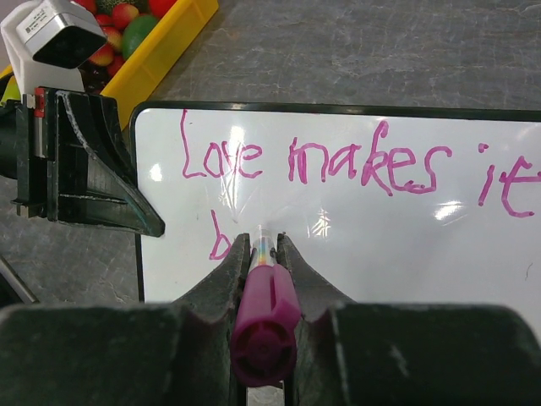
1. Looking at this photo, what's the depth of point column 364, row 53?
0.401 metres
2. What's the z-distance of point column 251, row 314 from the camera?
0.073 metres
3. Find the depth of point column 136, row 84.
0.447 metres
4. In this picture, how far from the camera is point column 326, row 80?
0.400 metres
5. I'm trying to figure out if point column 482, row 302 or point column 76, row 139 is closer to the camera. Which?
point column 482, row 302
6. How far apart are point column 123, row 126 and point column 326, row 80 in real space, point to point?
0.284 metres
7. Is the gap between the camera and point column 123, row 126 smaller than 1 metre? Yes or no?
yes
